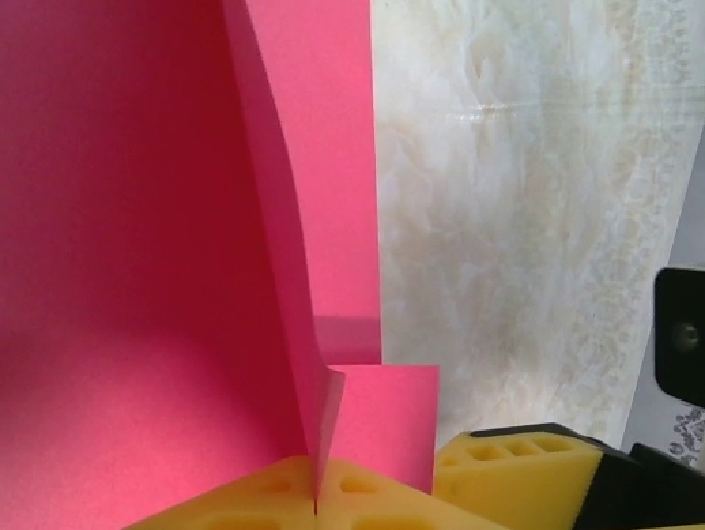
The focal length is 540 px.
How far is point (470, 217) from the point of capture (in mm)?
222

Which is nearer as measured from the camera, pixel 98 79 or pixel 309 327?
pixel 98 79

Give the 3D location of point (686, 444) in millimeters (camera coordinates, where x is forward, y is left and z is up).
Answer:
(657, -400, -216)

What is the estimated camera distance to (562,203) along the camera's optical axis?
12.21 inches

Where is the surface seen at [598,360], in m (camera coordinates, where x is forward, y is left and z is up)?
(0.451, -0.202, -0.079)

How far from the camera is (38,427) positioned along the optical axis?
0.092 m

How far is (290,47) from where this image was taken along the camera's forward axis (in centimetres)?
13.1

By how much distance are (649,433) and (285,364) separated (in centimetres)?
67.7

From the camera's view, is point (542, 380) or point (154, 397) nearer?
point (154, 397)

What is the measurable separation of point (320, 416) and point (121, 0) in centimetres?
8.5

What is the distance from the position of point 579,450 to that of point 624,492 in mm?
20

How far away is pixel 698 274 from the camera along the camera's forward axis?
14.9cm

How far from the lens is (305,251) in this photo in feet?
0.477

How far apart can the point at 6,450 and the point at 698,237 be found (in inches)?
30.98

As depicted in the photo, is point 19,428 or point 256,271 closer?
point 19,428

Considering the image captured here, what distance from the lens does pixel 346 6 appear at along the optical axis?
14.4cm

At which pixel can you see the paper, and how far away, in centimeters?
(132, 300), 10.4 centimeters

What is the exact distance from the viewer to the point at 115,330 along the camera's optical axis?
10.2 cm
